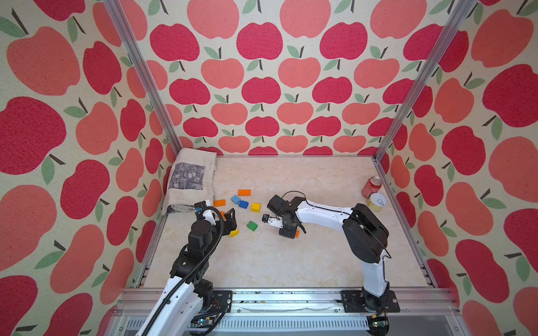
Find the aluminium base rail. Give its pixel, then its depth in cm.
(261, 312), 73.2 cm
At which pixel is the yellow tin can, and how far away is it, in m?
(376, 202), 0.961 m
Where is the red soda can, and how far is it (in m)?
(373, 185), 0.970 m
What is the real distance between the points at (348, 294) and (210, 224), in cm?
57.6
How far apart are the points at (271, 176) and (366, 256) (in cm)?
69.9
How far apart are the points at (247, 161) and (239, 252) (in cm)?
53.7
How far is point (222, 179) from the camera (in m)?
1.134
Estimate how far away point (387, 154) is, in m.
1.199
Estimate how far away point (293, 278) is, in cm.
81.0
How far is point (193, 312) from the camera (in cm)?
60.2
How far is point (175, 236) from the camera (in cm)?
92.0
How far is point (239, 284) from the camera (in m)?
0.804
